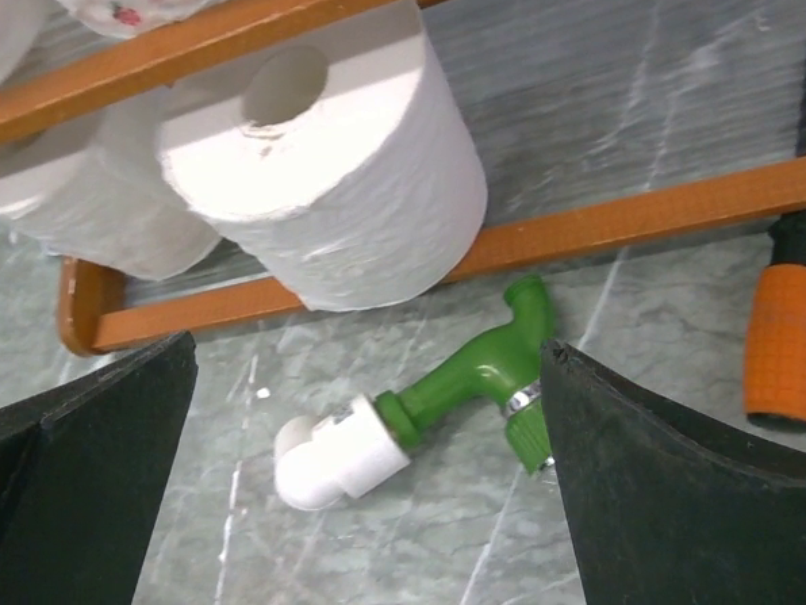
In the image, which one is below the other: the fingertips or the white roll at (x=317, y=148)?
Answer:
The fingertips.
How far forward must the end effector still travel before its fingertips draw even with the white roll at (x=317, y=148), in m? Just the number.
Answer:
0.081
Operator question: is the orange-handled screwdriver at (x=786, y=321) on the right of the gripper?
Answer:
Yes.
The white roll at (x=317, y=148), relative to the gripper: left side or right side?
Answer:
left
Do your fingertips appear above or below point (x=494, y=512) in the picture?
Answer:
Above.
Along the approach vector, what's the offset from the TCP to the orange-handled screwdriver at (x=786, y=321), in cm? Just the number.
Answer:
5.0
